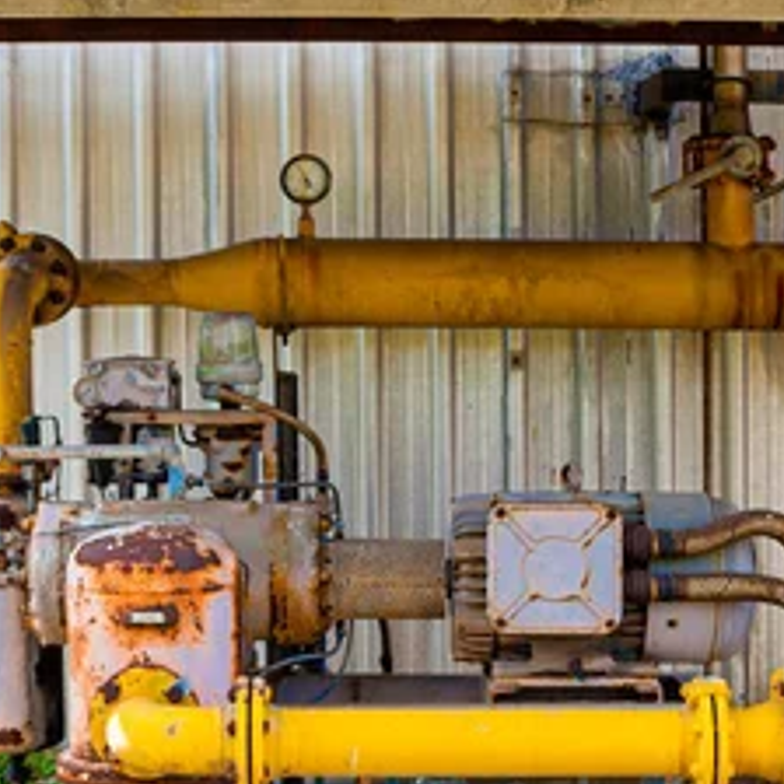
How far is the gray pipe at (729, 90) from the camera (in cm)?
630.1
